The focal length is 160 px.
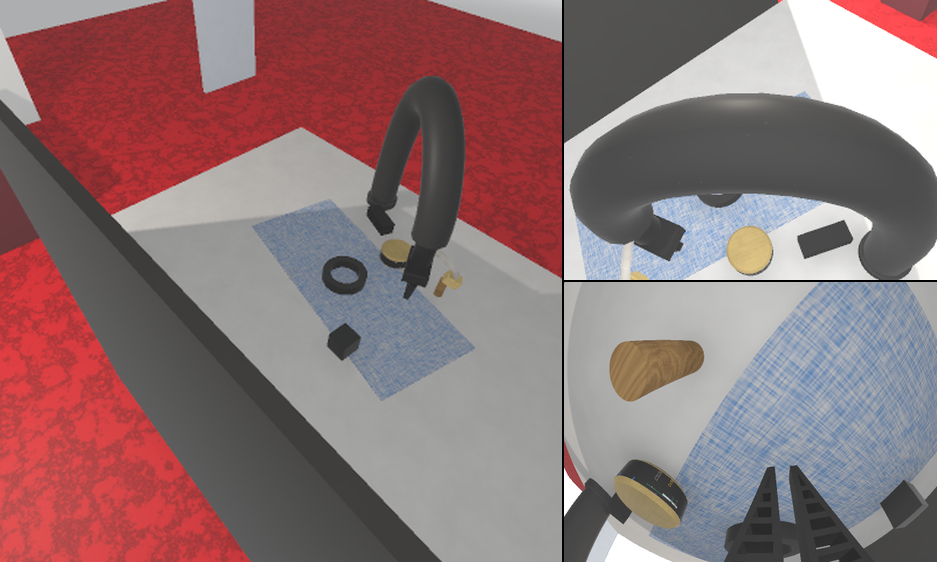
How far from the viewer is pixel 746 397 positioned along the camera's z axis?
99mm

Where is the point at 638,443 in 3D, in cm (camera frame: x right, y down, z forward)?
(-11.0, 2.2, 12.8)

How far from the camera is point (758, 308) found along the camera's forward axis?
7.5 centimetres

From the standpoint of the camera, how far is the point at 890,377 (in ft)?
0.268

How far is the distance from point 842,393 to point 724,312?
0.092 metres

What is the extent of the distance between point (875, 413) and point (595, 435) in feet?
0.989

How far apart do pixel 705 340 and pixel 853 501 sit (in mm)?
218

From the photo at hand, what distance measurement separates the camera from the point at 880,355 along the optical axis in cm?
7.6

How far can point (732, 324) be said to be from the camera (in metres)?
0.080

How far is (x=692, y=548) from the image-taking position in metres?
0.255

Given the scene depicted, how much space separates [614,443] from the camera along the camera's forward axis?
0.134m

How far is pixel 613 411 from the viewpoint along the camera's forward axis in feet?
0.377

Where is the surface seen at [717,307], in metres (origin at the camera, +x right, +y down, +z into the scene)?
(-0.022, -0.067, 0.076)

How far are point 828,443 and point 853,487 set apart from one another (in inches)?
3.05

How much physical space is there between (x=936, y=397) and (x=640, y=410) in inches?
11.40

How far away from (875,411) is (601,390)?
24.6cm

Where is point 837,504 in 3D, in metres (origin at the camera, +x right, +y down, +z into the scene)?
(0.099, 0.099, 0.148)

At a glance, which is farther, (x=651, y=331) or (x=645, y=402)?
(x=645, y=402)

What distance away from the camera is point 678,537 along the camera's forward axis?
8.99 inches
